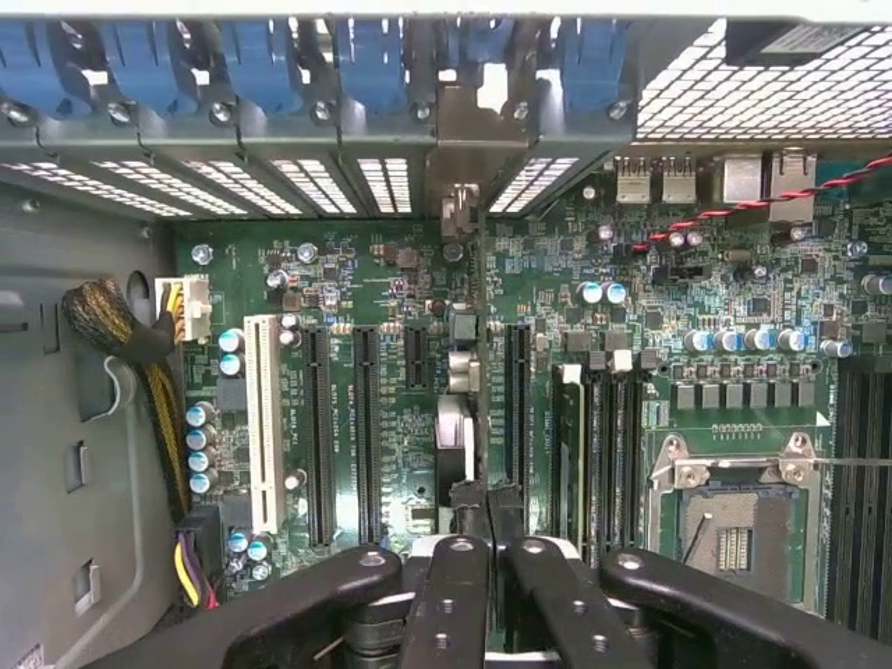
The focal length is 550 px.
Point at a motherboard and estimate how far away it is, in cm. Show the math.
Pixel: (655, 382)
Endpoints: (185, 376), (839, 396)
Apparent span = sqrt((839 - 185)^2 + (396 - 376)^2) = 654 px
Physical span: about 27.5 cm
Depth = focal length * physical span / apparent span = 550 * 27.5 / 654 = 23.1 cm
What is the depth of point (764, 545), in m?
0.236
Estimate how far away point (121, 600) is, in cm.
18.7
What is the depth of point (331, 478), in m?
0.226
